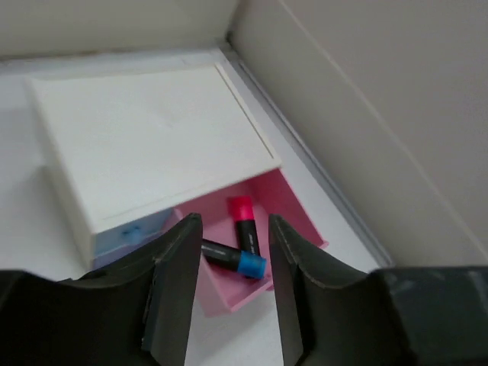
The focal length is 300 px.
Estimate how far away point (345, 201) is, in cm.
66.7
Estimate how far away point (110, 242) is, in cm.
28.9
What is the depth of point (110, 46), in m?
0.553
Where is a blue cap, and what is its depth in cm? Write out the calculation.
Pixel: (252, 264)
Opposite edges: (239, 262), (264, 268)
Size in pixels = sqrt((264 - 239)**2 + (268 - 262)**2) = 26 px
Physical size ~ 3.2 cm
Distance = focal length * physical size / size in pixels = 300 * 3.2 / 26 = 36.9 cm
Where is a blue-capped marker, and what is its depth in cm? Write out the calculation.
Pixel: (234, 259)
Opposite edges: (229, 269), (236, 249)
Size in pixels = sqrt((236 - 229)**2 + (269 - 249)**2) = 21 px
Physical size ~ 2.5 cm
Distance = focal length * physical size / size in pixels = 300 * 2.5 / 21 = 35.7 cm
